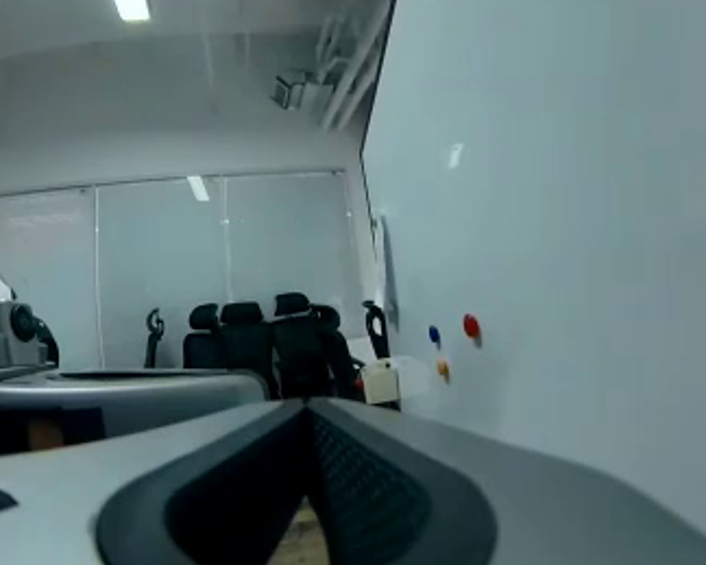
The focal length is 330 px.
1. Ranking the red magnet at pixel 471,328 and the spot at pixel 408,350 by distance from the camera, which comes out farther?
the spot at pixel 408,350
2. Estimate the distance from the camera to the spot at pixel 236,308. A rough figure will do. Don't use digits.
two hundred forty-two centimetres
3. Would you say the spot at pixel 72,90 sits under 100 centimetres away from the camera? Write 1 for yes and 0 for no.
0
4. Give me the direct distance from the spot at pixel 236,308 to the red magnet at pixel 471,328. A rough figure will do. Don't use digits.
two hundred twenty-five centimetres
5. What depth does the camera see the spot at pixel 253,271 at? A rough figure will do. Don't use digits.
two hundred seventy-two centimetres
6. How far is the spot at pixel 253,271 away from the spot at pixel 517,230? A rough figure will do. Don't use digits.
two hundred sixty-two centimetres
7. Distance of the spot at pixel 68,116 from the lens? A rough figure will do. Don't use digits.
two hundred fifteen centimetres
